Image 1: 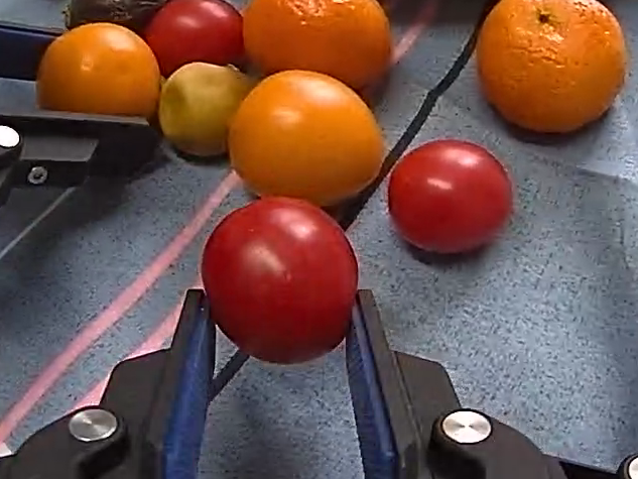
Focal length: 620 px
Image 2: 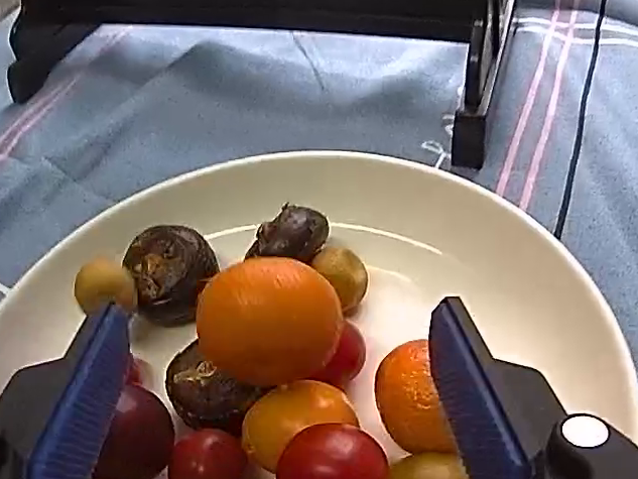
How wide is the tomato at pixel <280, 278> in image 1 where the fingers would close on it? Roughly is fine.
Around 3 cm across.
